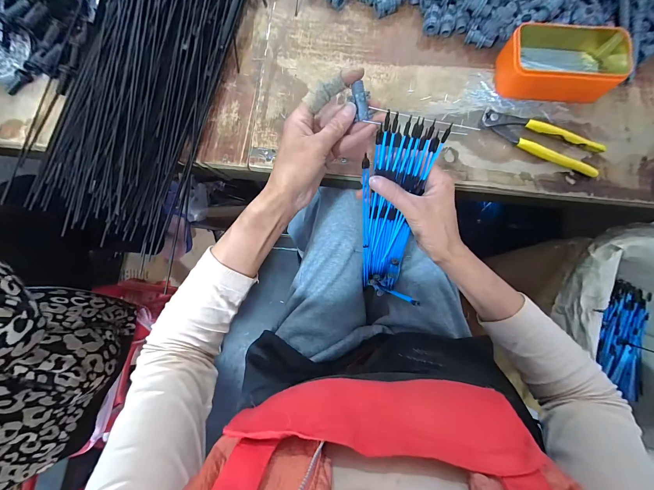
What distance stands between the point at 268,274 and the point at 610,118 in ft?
3.087

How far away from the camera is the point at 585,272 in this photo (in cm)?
39.7

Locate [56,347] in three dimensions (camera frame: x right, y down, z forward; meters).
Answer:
(-0.446, 0.170, 0.457)

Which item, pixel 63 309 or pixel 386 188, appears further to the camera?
pixel 63 309

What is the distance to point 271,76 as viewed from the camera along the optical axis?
39.6 centimetres

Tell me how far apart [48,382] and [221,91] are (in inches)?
20.92

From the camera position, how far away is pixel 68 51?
1.266ft

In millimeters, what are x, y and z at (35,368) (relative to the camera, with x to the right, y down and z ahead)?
(-452, 192, 429)

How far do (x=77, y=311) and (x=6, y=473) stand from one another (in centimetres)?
23.8

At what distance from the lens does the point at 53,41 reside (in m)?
0.387

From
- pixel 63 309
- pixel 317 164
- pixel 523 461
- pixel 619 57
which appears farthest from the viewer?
pixel 63 309

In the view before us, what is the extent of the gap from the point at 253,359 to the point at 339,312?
6.00 inches

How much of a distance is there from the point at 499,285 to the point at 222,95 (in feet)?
1.420

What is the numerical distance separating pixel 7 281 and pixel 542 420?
27.29 inches

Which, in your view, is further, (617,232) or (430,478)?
(617,232)

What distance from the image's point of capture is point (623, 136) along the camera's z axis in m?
0.372

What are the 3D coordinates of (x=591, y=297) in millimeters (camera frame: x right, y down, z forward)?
(365, 73, 382)

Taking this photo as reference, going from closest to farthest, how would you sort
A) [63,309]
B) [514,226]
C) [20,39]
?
1. [20,39]
2. [63,309]
3. [514,226]

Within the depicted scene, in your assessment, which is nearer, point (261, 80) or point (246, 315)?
point (261, 80)

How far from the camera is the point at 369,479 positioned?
7.92 inches

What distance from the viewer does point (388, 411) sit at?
24.7cm

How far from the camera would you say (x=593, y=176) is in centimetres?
35.6

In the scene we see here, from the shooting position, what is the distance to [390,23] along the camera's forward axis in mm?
406
